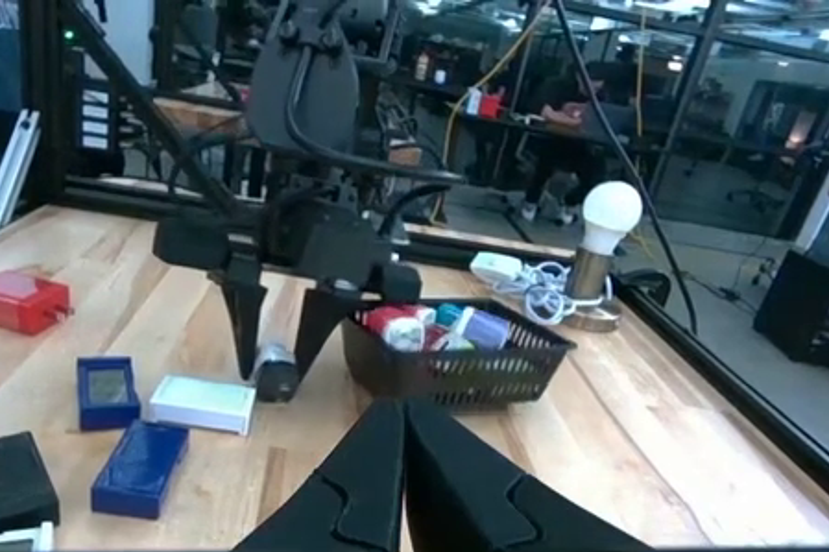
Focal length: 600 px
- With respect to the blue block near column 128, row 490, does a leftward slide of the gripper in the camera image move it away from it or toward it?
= toward it
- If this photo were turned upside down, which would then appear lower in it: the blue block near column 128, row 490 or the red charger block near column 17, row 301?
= the red charger block
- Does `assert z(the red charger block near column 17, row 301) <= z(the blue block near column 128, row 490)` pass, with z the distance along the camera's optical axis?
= no
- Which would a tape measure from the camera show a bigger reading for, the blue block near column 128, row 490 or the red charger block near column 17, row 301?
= the red charger block
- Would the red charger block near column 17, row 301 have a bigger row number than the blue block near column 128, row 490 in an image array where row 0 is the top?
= no
